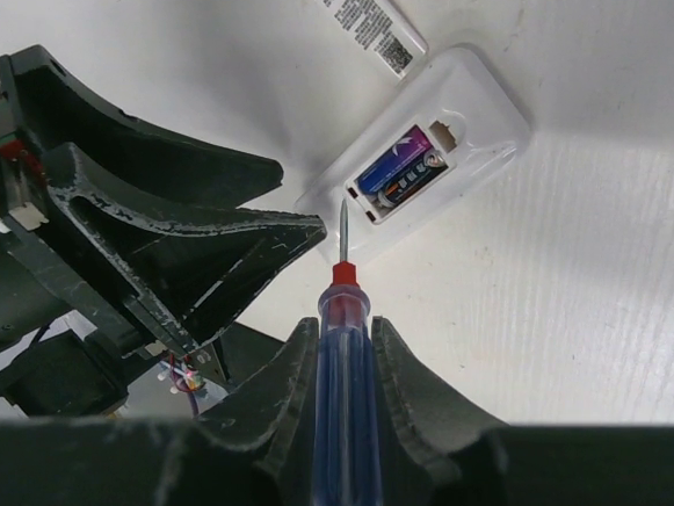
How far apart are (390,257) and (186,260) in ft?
0.382

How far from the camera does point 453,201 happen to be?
0.701 feet

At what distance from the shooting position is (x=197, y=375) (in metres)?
0.512

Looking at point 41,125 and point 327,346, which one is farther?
point 41,125

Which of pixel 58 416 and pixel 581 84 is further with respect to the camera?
pixel 58 416

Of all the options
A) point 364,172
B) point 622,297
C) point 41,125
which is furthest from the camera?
point 364,172

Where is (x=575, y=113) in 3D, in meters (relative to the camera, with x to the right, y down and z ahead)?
(0.087, -0.051, 0.180)

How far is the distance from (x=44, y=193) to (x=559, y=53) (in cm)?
18.0

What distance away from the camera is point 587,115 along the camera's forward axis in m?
0.178

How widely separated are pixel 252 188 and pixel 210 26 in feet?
0.313

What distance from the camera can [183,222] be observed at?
7.28 inches

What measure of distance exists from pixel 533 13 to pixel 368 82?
0.258ft

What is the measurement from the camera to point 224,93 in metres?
0.296

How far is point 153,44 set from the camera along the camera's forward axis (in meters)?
0.316

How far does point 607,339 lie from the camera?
21.7 centimetres

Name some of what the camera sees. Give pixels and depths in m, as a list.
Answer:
- blue-handled screwdriver [345, 424]: 0.108 m
- batteries [399, 167]: 0.222 m

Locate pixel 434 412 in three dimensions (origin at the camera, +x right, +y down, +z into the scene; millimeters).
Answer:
(15, 25, 77)

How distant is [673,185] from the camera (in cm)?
17.1
